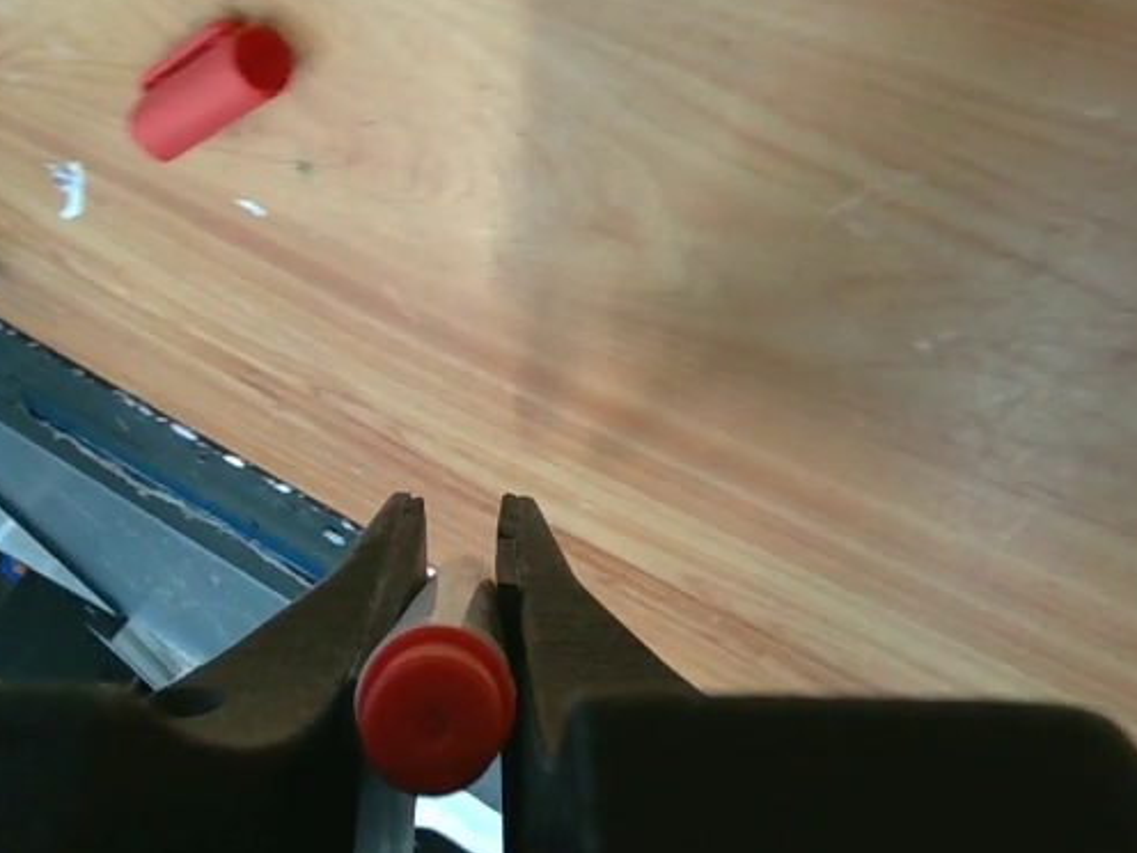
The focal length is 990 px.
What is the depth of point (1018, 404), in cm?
12.2
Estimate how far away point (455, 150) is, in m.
0.146
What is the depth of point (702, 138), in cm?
11.9
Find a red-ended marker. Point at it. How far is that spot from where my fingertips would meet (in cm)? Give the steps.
Where the fingertips would meet: pixel (467, 513), depth: about 14.9 cm
Red-ended marker: pixel (438, 682), depth: about 7.6 cm
Ahead = object depth - fingertip depth = 7.6 - 14.9 = -7.3 cm
Right of the fingertips: about 0.1 cm
Down from the fingertips: about 0.4 cm
Total distance = sqrt(ahead^2 + right^2 + down^2) = sqrt((-7.3)^2 + 0.1^2 + 0.4^2) = 7.3 cm
